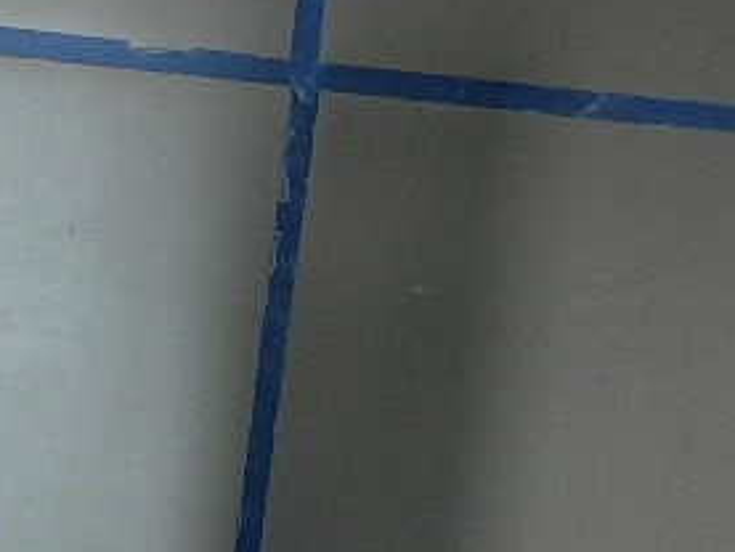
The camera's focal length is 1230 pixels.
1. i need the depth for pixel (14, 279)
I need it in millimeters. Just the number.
439
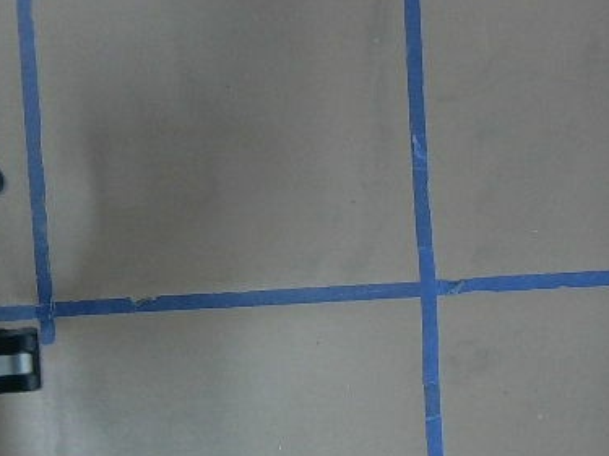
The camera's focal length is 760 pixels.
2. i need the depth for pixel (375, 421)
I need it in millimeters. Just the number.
483
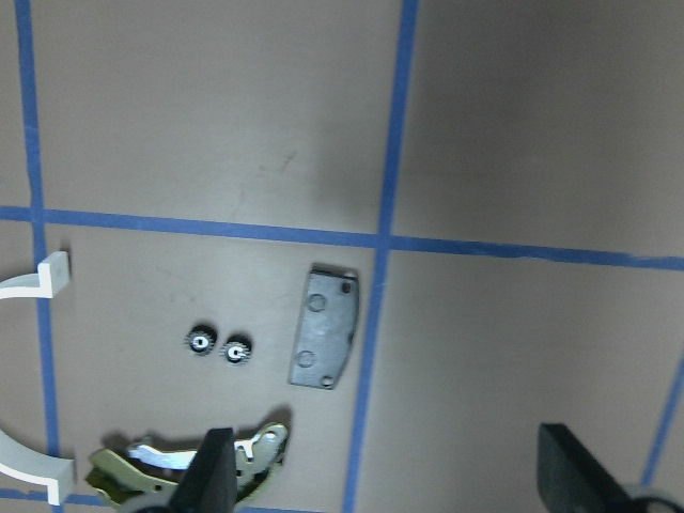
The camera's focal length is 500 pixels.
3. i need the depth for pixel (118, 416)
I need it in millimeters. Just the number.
387
